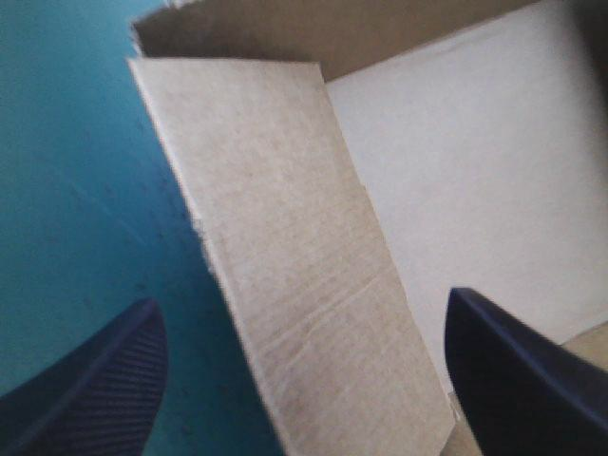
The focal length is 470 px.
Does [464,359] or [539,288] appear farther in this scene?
[539,288]

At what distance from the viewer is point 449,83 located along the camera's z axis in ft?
0.841

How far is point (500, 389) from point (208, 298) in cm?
17.5

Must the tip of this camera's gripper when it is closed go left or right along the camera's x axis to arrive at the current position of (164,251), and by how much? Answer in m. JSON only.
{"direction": "left", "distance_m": 0.071}

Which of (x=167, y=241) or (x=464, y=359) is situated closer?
(x=464, y=359)

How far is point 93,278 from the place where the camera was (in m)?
0.239

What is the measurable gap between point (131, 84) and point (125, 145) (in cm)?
3.2

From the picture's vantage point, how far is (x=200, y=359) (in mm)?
242

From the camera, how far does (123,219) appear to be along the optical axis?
0.241 m

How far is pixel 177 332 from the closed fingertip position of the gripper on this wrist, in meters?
0.142

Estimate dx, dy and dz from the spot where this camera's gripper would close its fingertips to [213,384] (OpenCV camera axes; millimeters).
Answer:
(-46, 61, 122)

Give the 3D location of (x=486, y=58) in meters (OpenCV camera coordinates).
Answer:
(0.102, -0.080, 0.259)

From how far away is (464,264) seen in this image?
253 mm

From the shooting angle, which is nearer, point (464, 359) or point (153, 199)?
point (464, 359)

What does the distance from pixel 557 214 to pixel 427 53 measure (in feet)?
0.370

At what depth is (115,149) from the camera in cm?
24.2

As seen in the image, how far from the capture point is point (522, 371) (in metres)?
0.083

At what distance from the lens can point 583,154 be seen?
0.863 feet

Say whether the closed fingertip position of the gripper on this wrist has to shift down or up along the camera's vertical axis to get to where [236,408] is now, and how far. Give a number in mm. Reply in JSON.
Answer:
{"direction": "down", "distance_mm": 74}

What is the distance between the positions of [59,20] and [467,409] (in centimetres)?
24.9

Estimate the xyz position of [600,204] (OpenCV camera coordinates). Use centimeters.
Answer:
(16.6, 0.0, 26.2)

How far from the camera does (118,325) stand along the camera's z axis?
0.330 ft

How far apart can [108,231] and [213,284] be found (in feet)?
0.195

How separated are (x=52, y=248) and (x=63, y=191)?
0.029 meters

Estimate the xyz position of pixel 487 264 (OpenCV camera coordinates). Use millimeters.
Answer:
(101, 32, 254)
